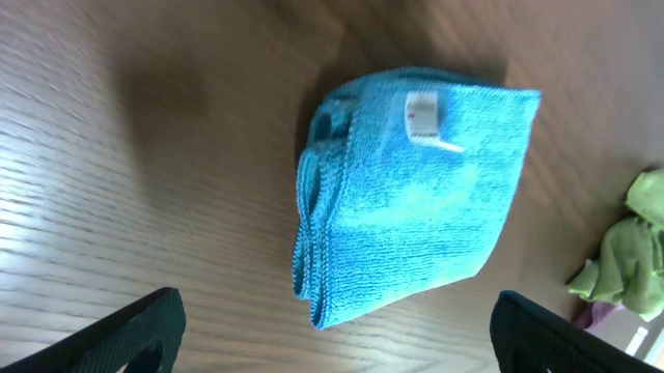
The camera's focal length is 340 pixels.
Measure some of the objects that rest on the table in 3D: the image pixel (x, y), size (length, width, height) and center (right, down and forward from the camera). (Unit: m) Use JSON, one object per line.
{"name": "blue folded towel", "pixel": [387, 218], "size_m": [0.135, 0.125, 0.049], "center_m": [0.042, 0.000, 0.192]}

